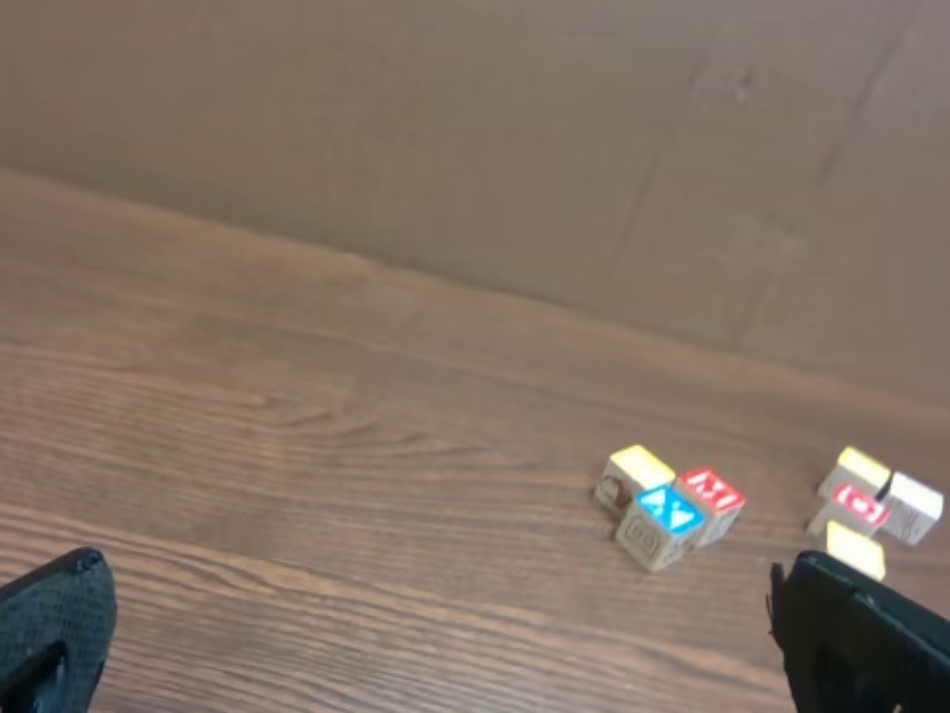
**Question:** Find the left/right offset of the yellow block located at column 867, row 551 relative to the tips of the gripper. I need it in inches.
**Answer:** right by 9.4 in

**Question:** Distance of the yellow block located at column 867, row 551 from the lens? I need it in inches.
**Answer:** 14.0 in

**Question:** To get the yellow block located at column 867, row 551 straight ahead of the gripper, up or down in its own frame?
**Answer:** down

